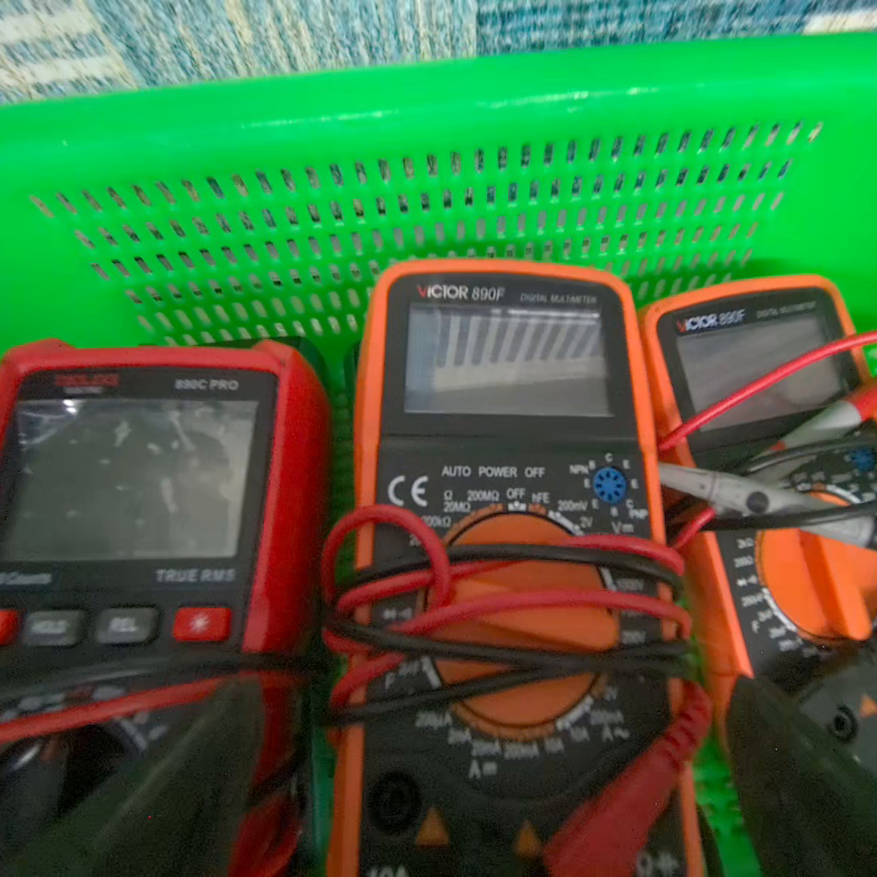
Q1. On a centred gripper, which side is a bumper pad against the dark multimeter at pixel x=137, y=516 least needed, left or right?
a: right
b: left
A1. a

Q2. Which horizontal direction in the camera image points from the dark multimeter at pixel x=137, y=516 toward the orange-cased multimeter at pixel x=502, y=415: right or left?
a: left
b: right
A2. b

